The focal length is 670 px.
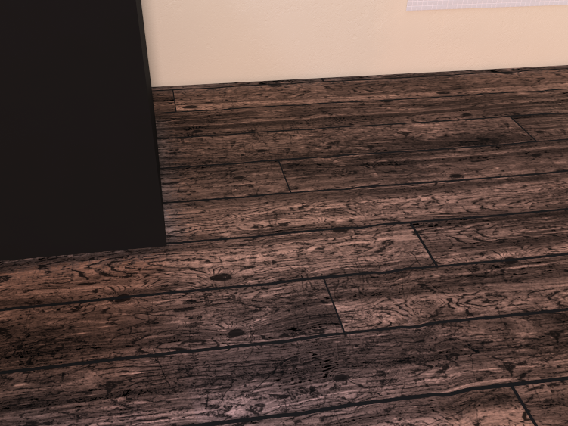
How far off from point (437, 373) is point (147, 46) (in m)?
1.73

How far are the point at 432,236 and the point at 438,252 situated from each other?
0.07 m

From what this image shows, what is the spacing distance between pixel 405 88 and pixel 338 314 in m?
1.40

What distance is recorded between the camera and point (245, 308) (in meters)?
1.58

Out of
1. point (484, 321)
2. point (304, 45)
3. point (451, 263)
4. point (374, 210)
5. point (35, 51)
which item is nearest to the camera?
point (35, 51)

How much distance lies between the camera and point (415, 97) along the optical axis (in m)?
2.63

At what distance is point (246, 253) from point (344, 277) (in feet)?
0.88

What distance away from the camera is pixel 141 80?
148cm

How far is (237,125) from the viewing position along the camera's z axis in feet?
7.86

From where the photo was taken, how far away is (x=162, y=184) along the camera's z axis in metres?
2.04

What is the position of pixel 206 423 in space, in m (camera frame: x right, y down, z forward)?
(-0.15, 0.41, 1.30)

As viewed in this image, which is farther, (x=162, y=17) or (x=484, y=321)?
(x=162, y=17)

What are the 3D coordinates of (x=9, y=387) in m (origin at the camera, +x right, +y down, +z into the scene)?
(-0.57, 0.36, 1.37)

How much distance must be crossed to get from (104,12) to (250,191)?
0.77m

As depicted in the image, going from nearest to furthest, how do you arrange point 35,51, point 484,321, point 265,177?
1. point 35,51
2. point 484,321
3. point 265,177

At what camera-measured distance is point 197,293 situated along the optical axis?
5.32ft

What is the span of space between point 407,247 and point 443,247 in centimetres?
10

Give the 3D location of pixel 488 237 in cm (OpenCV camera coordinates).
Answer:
(56, 7, 184)

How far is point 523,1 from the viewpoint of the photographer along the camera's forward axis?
108 inches

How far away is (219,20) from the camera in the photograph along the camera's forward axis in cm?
256

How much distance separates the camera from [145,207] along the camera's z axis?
66.4 inches

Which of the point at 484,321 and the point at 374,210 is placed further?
the point at 374,210

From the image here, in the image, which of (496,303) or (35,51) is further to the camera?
(496,303)
